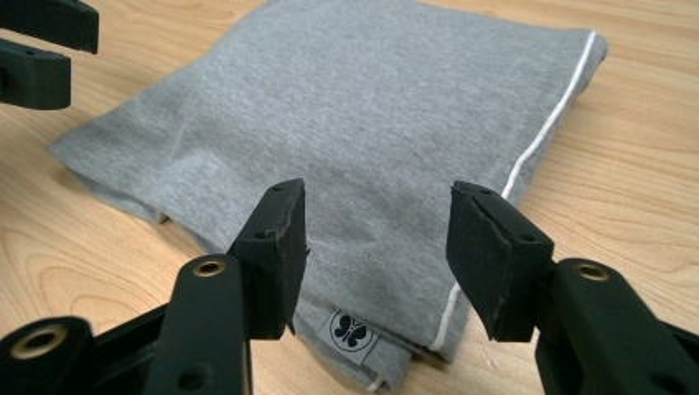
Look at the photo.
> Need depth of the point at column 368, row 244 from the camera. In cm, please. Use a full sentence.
Along the camera's viewing axis, the point at column 368, row 244 is 13.9 cm out.
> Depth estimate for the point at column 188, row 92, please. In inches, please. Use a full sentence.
Measured from the camera, the point at column 188, row 92 is 7.2 in away.
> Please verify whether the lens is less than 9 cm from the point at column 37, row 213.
no
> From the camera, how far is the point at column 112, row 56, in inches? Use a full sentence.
The point at column 112, row 56 sits 11.4 in from the camera.
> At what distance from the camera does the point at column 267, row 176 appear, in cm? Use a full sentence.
Seen from the camera, the point at column 267, row 176 lies at a depth of 15.6 cm.
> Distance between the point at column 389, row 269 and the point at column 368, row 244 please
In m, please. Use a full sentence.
The vector from the point at column 389, row 269 to the point at column 368, row 244 has a length of 0.013 m.
